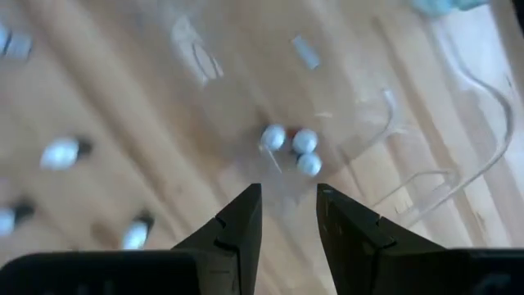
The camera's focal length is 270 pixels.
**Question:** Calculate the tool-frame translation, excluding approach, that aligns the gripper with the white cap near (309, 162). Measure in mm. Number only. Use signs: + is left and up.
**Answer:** (-26, -35)

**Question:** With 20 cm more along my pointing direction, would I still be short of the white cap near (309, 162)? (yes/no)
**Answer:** No

